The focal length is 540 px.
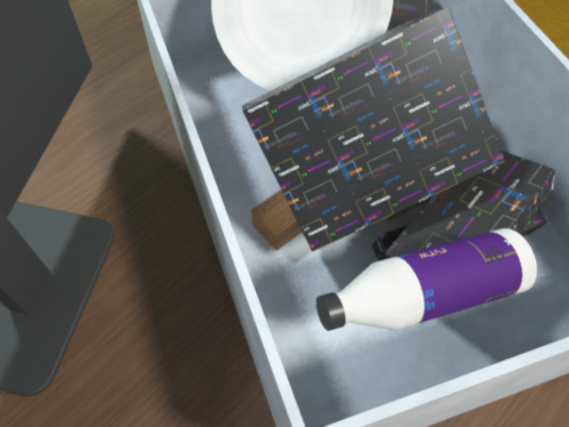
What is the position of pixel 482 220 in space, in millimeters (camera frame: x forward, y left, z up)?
(565, -201, -7)

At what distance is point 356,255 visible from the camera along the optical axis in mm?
647

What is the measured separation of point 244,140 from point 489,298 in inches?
15.21

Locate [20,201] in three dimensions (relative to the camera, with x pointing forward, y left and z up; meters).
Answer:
(0.683, 0.342, 0.016)

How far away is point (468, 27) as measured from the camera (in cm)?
71.0

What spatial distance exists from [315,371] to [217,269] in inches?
6.39

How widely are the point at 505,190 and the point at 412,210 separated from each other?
12.7 centimetres

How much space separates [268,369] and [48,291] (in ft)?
1.028

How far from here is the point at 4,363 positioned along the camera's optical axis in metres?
0.563

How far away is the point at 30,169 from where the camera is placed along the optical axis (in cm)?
58.7

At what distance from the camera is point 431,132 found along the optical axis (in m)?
0.545

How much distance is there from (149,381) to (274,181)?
0.289m

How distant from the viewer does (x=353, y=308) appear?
448 millimetres

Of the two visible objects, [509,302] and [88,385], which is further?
[509,302]

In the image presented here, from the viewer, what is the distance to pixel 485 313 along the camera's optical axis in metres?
0.612

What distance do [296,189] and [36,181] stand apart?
37.4cm

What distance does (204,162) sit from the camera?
1.667 feet

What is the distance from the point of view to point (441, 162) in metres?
0.554

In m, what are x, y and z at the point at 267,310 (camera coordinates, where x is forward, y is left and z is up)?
(0.608, 0.020, -0.109)
